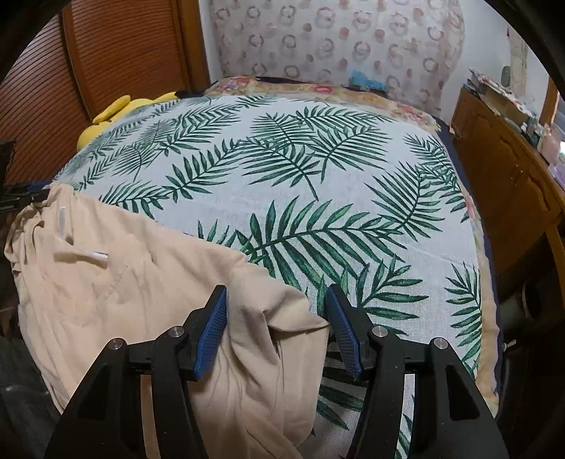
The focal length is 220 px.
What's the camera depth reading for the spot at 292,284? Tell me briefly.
The z-distance from the camera to the spot at 292,284 is 12.9 cm.
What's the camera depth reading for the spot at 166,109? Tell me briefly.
The z-distance from the camera to the spot at 166,109 is 33.8 cm.
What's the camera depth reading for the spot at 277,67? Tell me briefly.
The z-distance from the camera to the spot at 277,67 is 161.9 cm.
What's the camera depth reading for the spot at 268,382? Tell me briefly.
The z-distance from the camera to the spot at 268,382 is 8.5 cm.
